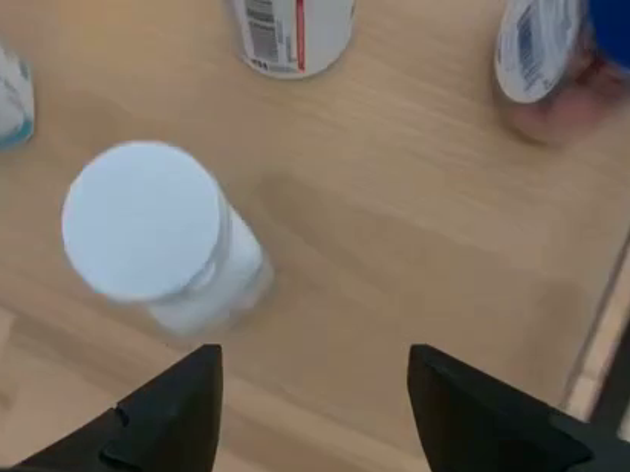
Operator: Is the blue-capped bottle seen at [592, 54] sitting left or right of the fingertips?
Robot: With the gripper as reference, the blue-capped bottle seen at [592, 54] sits to the right.
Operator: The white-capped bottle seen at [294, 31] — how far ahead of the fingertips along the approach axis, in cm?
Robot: The approach-axis offset between the TCP and the white-capped bottle seen at [294, 31] is 9.2 cm.
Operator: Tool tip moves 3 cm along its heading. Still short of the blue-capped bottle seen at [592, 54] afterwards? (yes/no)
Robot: yes
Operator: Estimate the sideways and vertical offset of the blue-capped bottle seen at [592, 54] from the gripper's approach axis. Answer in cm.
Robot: To line the gripper up with the blue-capped bottle seen at [592, 54] in its own frame, it should move 7.7 cm to the right and 6.6 cm up.
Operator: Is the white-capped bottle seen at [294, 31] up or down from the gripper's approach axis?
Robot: To aim directly at the white-capped bottle seen at [294, 31], the end effector must shift, in its own frame, up.
